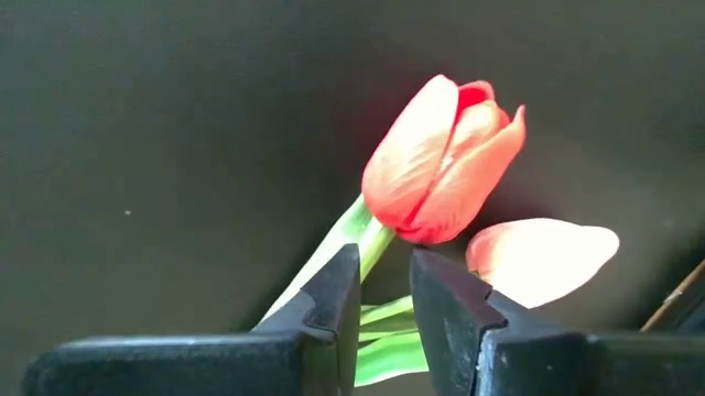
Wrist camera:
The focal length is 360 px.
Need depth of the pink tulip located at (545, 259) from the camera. about 4.5 inches
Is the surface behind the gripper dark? Yes, the surface is dark.
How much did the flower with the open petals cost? I can't tell its price from the photo.
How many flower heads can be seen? Two flower heads.
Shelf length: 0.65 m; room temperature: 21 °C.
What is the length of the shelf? The shelf is 0.65 m long.
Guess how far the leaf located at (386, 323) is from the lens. about 5.4 inches
